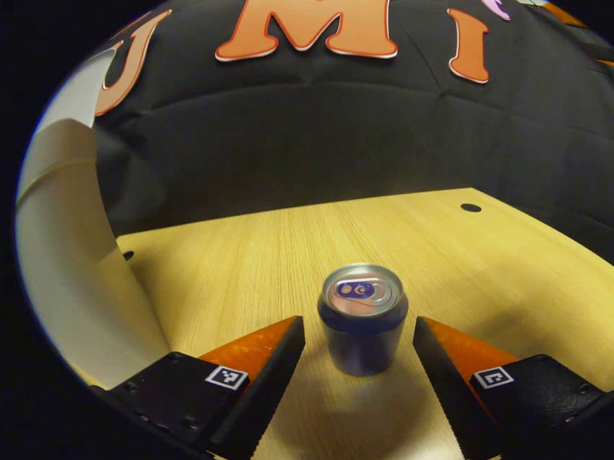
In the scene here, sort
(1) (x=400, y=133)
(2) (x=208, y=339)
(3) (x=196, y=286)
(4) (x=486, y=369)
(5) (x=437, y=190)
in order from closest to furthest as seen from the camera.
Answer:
(4) (x=486, y=369) < (2) (x=208, y=339) < (3) (x=196, y=286) < (1) (x=400, y=133) < (5) (x=437, y=190)

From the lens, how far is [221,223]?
55.2 centimetres

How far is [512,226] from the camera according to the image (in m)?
0.366

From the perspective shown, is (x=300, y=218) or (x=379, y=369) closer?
(x=379, y=369)

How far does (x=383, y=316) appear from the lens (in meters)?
0.127

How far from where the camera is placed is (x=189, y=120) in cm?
40.9

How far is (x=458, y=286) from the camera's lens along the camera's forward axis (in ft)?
0.870

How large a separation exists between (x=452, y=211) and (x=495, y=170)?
348 millimetres

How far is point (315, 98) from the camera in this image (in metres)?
0.416

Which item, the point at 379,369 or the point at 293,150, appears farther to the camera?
the point at 293,150

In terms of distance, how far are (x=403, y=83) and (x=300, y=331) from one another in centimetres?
55.4

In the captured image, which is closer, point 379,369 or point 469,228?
point 379,369

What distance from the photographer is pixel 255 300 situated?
317mm

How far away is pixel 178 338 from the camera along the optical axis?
0.255 meters

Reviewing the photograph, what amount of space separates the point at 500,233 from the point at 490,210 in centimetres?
13.1

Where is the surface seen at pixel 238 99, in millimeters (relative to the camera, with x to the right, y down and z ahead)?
(-163, -309, 400)

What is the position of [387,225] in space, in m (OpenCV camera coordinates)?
(0.164, -0.010, 0.447)

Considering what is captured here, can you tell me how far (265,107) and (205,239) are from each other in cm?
35.3

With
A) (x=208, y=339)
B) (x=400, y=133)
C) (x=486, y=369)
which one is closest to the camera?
(x=486, y=369)

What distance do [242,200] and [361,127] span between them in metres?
0.344

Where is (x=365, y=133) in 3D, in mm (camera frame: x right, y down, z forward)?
(127, -257, 473)

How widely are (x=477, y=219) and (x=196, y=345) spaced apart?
607mm

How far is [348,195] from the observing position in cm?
56.7
